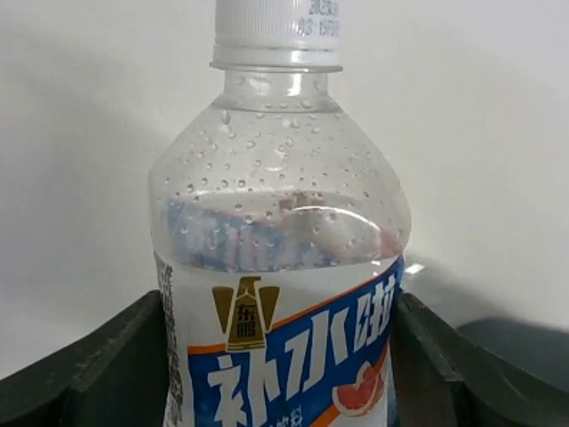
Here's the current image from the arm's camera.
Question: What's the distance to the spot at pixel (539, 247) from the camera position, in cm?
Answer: Roughly 38.0 cm from the viewpoint.

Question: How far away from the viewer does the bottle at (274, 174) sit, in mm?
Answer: The camera is 122 mm from the bottle at (274, 174).

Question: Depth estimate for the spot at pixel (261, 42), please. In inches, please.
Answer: 4.9 in, roughly.

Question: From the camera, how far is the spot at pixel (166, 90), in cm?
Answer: Estimated at 29.9 cm.

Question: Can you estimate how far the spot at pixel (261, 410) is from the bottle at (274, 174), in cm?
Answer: About 5.2 cm, straight-line.

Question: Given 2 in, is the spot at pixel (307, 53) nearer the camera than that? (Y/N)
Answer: N

